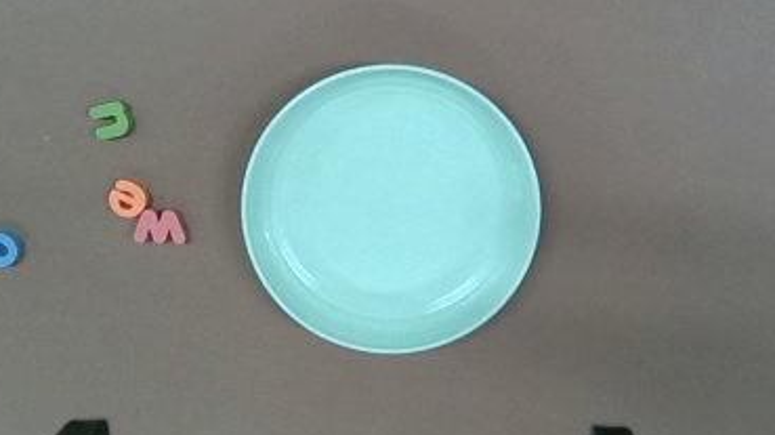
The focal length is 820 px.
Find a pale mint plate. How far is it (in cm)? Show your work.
Location: (393, 188)
Opposite edges: (242, 209), (540, 209)
Apparent size = 540 − 242 = 298 px
True size ≈ 19.9 cm
Depth = focal length × true size ÷ apparent size = 820 × 19.9 ÷ 298 = 54.8 cm
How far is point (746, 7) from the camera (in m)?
0.54
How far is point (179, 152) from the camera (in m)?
0.56
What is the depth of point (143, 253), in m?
0.57
